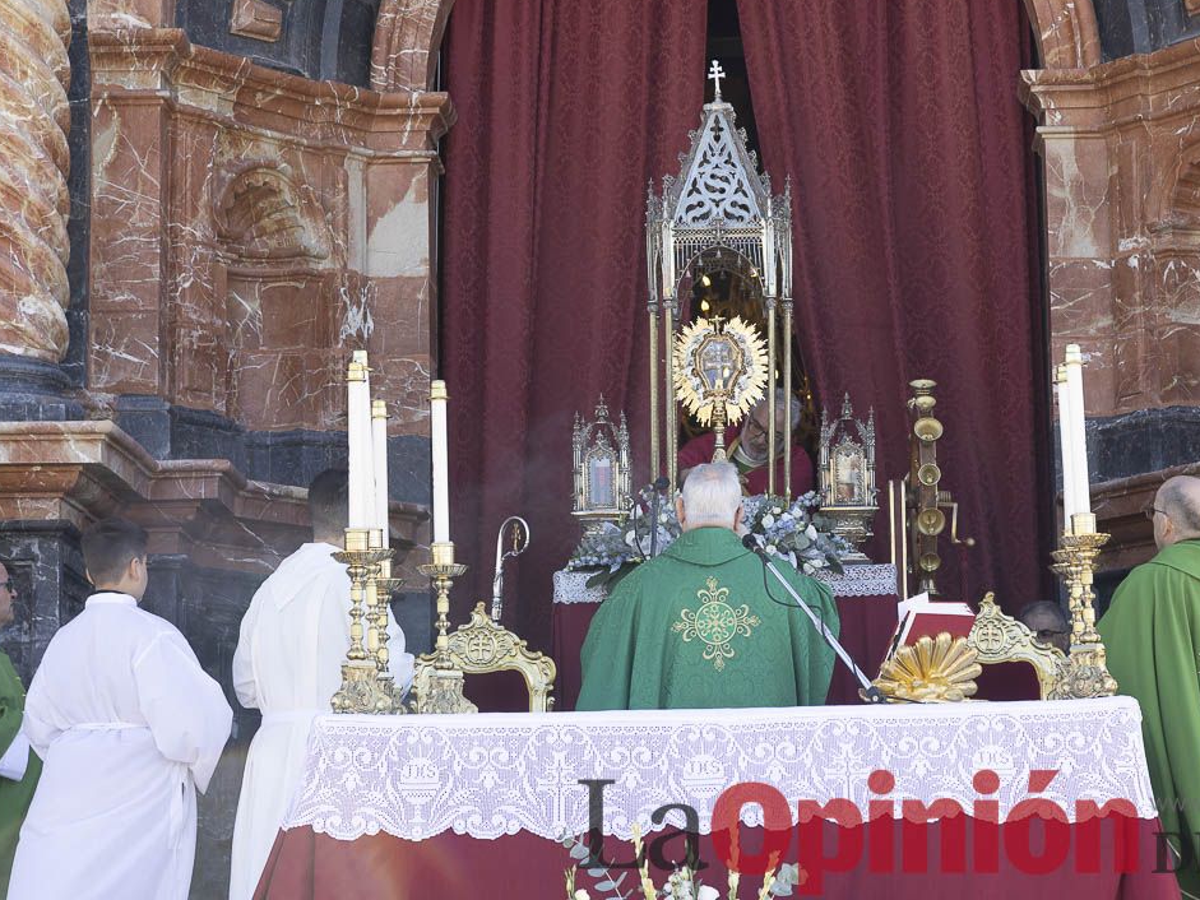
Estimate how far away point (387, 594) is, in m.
6.53
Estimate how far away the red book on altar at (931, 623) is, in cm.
704.3
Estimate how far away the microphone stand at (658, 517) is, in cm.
913.3
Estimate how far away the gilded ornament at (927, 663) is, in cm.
654.7
